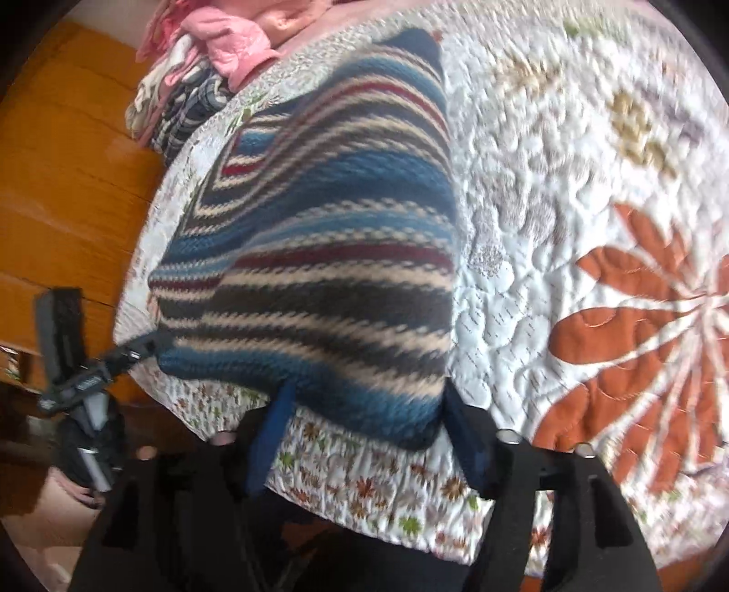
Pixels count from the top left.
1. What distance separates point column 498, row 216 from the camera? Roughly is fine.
Somewhere near 0.14 m.
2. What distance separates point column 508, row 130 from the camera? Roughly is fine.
Somewhere near 0.15 m.
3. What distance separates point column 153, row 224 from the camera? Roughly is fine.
Somewhere near 0.56 m.
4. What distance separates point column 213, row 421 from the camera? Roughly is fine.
Somewhere near 0.23 m.
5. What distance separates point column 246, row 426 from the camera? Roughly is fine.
Somewhere near 0.08 m.
